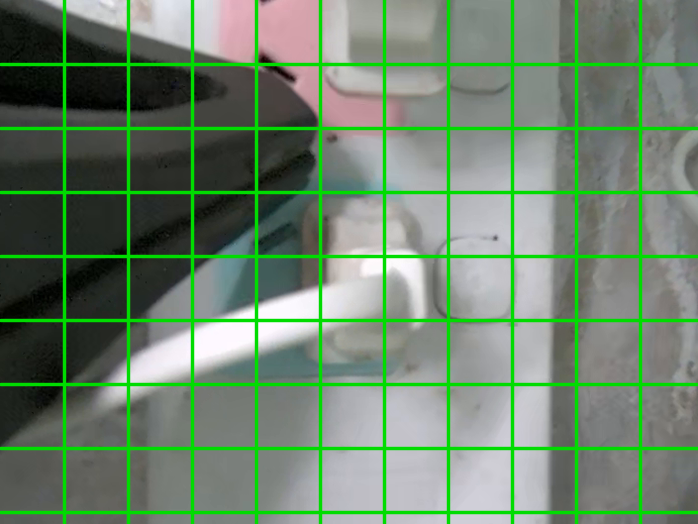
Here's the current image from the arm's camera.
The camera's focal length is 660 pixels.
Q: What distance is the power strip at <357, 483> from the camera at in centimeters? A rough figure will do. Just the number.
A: 12
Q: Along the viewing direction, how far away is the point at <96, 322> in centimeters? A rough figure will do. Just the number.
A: 8
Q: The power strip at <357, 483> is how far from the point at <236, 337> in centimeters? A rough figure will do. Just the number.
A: 5
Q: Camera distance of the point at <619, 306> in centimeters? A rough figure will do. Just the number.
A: 16
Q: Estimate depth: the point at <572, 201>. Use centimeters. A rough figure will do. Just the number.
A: 16
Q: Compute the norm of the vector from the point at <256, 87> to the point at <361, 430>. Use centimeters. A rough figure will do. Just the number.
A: 6
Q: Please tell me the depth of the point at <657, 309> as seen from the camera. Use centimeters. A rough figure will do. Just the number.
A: 16
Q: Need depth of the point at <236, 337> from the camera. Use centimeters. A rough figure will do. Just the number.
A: 9
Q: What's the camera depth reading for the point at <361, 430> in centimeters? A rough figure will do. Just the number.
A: 12
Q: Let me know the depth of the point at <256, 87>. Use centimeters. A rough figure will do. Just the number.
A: 11
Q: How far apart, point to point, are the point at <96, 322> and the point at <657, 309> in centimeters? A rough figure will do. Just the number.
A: 14
